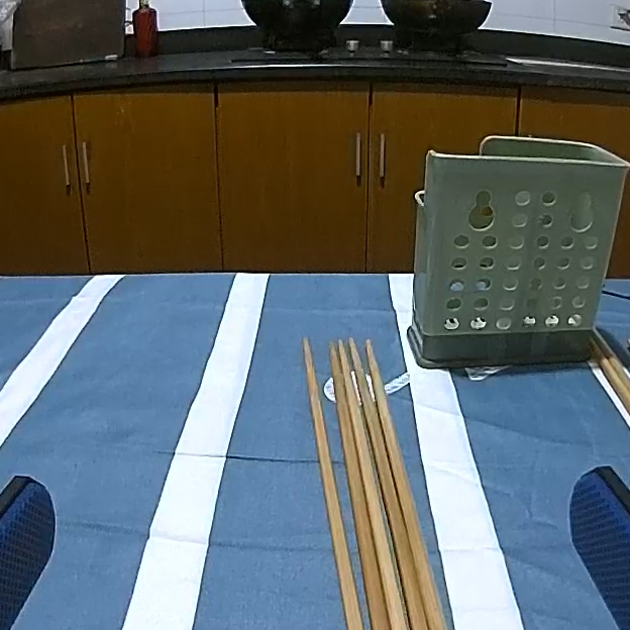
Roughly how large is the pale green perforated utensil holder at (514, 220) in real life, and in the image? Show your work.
Actual span ≈ 15.8 cm
Opposite edges: (513, 363), (525, 137)
Span in the image = √((525 − 513)² + (363 − 137)²) = 226 px
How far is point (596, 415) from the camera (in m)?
0.356
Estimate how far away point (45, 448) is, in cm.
32.3
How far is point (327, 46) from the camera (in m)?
1.701
